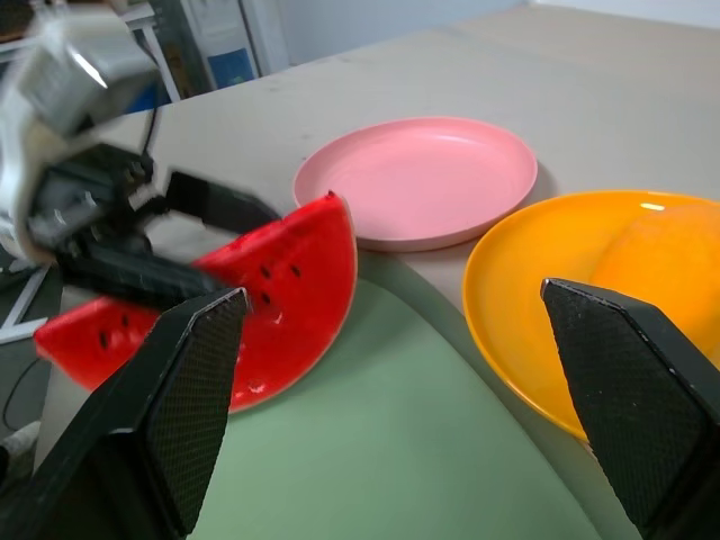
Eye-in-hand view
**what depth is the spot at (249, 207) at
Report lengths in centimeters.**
25.2 centimeters

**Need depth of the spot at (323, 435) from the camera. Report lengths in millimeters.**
210 millimeters

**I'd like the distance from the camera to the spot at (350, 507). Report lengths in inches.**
7.2 inches

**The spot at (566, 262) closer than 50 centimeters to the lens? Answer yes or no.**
yes

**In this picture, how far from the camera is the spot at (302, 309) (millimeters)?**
209 millimeters

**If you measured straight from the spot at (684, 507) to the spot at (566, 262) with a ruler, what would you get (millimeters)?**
226 millimeters

